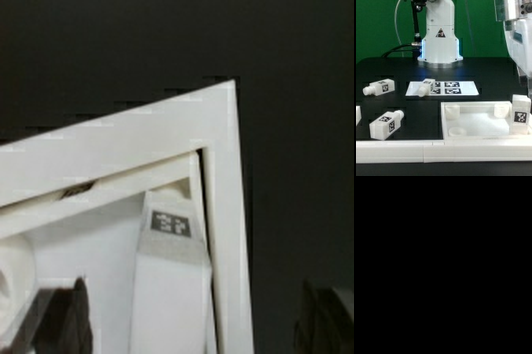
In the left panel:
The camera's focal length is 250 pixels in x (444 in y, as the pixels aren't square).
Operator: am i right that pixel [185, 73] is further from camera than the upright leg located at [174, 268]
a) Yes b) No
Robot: a
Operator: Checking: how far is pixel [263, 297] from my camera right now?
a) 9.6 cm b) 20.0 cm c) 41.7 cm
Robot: b
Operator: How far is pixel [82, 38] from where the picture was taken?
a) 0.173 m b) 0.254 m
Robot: a
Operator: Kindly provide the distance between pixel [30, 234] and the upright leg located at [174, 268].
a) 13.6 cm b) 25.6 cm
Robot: a
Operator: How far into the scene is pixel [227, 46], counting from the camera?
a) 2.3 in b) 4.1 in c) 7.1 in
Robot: c
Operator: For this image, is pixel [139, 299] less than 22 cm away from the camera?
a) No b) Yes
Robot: b
